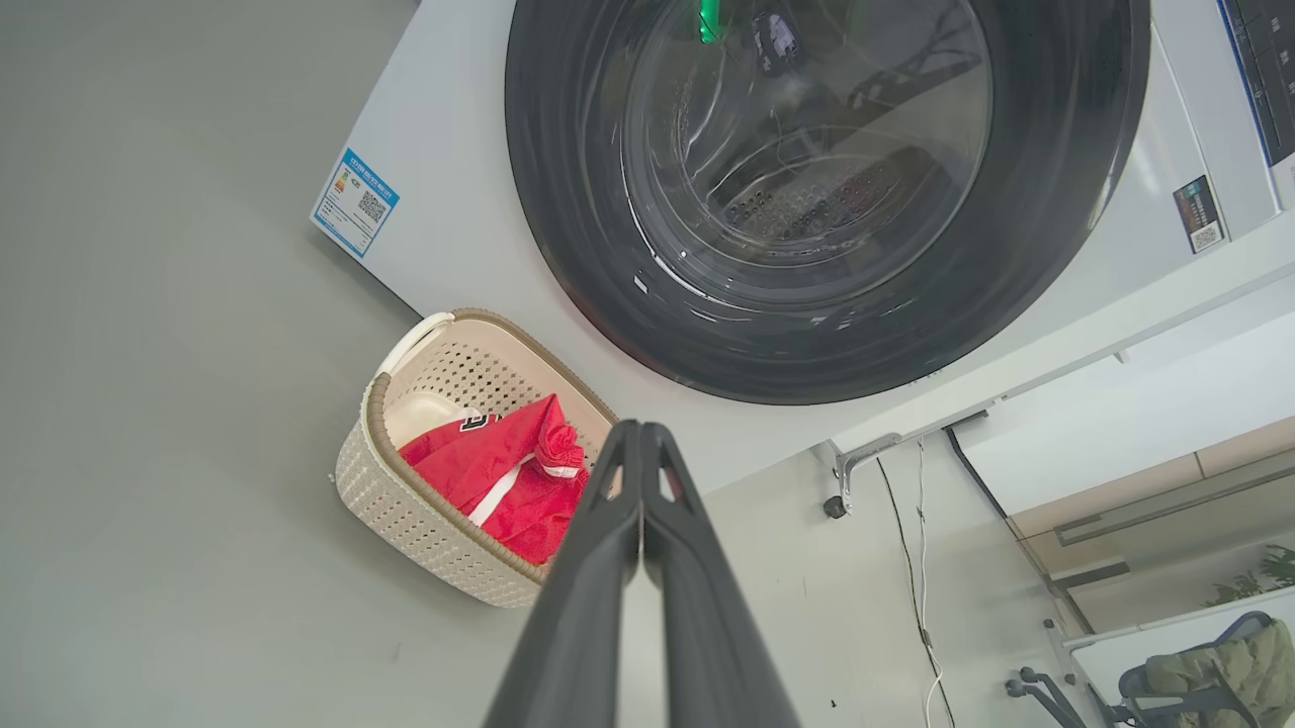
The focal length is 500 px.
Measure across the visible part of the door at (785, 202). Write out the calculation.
Actual span ≈ 45.3 cm
Edges: (521, 202), (1107, 202)
Apparent span = 1107 - 521 = 586 px
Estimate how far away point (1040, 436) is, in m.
3.083
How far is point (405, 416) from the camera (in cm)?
53.3
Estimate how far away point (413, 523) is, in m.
0.401
